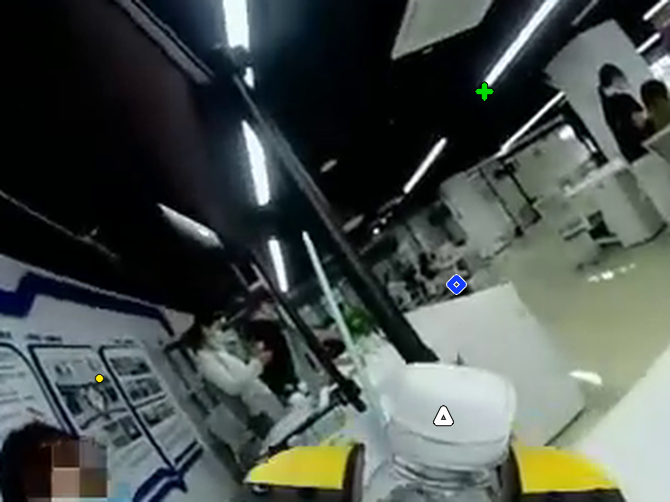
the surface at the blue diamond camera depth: 4.8 m
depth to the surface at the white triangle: 0.1 m
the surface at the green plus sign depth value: 4.9 m
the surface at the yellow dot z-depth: 3.0 m
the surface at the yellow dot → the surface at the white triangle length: 3.5 m
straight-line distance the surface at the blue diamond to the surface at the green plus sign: 2.3 m
